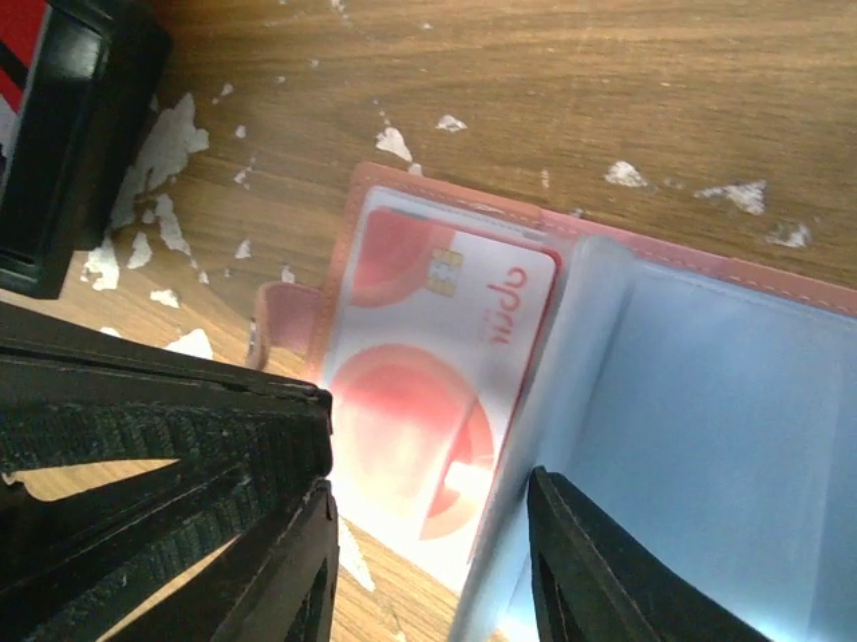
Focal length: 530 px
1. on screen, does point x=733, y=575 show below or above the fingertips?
below
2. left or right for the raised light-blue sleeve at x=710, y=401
right
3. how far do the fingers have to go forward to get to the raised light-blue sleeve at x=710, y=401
about 19 millimeters
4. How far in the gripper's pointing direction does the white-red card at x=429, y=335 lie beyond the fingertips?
about 49 millimeters
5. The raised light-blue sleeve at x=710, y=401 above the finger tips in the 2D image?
yes
